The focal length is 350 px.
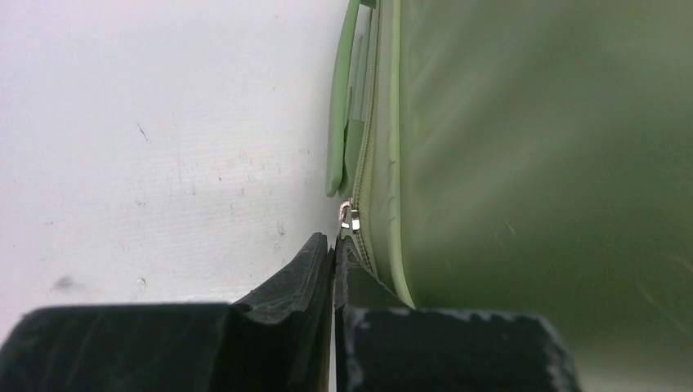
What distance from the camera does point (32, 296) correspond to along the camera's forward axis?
213mm

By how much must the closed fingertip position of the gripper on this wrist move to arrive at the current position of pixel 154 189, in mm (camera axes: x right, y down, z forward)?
(-134, -25, 107)

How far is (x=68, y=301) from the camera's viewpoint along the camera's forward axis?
0.709 ft

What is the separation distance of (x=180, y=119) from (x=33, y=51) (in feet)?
0.431

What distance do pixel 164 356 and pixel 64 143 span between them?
0.300 meters

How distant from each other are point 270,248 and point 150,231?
0.273ft

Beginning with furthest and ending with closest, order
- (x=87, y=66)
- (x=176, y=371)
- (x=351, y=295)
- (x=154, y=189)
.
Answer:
(x=87, y=66) > (x=154, y=189) > (x=351, y=295) > (x=176, y=371)

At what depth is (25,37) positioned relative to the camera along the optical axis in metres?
0.286

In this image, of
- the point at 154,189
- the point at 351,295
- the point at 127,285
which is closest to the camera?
the point at 351,295

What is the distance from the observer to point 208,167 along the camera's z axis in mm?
273

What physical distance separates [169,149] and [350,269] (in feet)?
0.739

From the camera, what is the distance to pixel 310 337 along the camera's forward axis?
0.255 ft

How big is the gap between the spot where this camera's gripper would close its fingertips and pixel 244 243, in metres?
0.125

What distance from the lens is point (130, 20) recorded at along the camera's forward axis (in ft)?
1.036

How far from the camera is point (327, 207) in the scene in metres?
0.280

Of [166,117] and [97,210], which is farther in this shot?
[166,117]

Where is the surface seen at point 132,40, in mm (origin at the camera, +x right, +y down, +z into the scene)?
(-186, -141, 307)

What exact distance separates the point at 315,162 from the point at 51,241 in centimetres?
18.9

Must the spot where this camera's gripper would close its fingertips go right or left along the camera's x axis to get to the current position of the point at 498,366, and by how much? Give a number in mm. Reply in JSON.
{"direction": "right", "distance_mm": 18}

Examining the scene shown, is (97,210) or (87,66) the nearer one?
(97,210)

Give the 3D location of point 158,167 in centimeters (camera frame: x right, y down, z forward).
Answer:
(-14.0, -2.5, 26.4)

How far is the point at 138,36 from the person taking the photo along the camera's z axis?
1.019ft

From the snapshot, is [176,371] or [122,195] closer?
[176,371]

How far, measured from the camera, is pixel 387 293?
0.084 meters

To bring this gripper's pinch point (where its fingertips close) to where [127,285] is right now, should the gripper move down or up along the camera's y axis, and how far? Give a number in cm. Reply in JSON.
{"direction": "down", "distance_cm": 3.8}

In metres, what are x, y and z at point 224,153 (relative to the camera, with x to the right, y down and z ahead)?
(-0.095, -0.038, 0.280)

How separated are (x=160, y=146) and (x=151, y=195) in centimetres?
4.2
